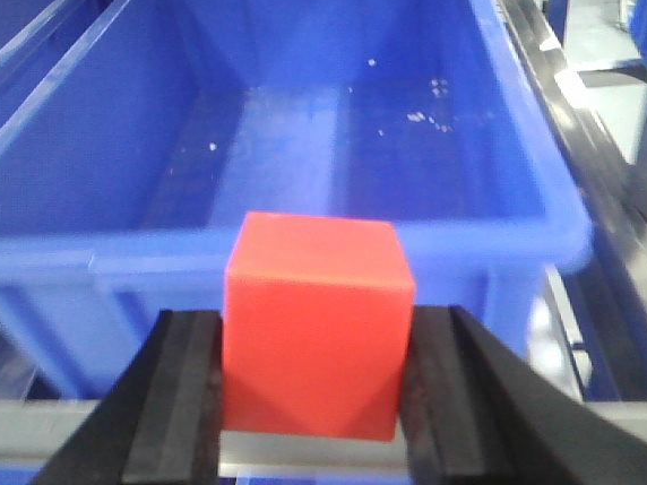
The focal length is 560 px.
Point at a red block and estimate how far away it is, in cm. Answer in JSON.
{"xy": [316, 321], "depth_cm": 10.0}
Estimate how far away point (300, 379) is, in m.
0.10
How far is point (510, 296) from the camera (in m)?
0.28
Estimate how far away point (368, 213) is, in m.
0.53
